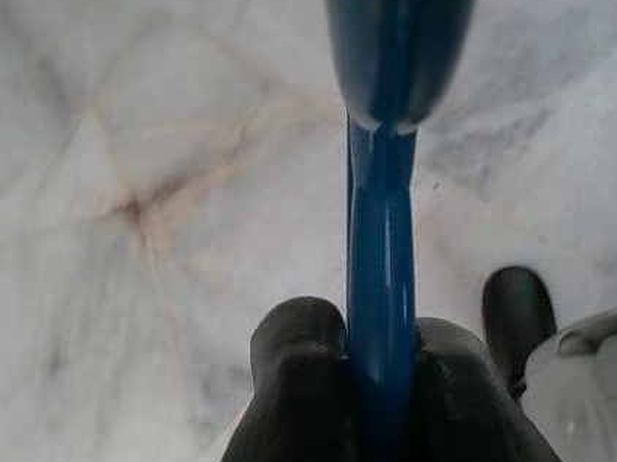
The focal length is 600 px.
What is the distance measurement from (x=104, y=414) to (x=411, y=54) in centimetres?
76.0

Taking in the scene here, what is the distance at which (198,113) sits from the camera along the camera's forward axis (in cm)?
71.2

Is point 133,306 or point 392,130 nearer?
point 392,130

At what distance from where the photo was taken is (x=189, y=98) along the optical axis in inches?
28.18

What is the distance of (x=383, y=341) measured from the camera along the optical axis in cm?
7.2

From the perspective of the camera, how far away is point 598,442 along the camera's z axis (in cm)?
25.7

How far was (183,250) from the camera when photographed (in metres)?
0.714

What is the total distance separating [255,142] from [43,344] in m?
0.381

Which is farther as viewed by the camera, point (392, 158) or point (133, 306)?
point (133, 306)

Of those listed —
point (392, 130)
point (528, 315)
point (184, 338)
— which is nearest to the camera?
point (392, 130)

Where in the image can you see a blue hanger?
(380, 256)

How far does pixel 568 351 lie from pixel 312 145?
1.378 feet

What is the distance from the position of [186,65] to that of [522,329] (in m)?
0.483

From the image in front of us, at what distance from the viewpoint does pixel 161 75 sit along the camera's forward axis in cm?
72.6

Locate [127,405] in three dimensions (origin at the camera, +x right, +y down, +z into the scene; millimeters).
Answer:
(-224, 217, 724)

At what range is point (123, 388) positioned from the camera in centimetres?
72.6

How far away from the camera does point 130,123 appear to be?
73.1 cm

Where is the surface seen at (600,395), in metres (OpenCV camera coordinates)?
(0.131, 0.074, 0.262)
